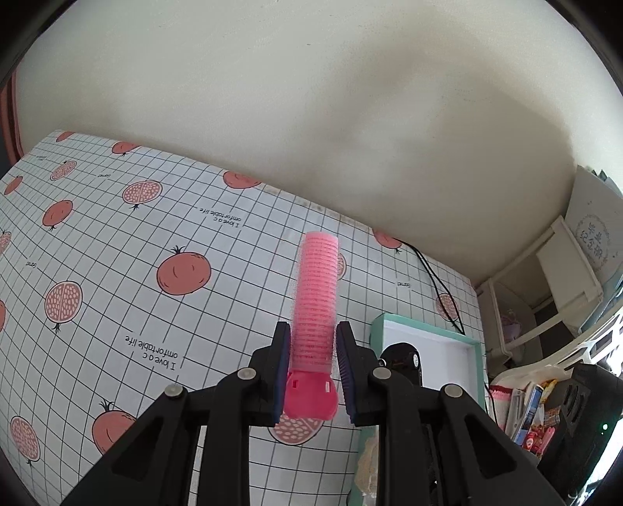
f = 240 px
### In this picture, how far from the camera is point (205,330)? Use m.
0.240 metres

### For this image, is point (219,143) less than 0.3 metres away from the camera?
Nope

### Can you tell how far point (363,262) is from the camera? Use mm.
380 millimetres

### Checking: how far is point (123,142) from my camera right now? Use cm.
34.4 centimetres

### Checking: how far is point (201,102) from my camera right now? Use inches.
13.1 inches

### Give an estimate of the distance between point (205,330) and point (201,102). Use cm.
40.0 centimetres

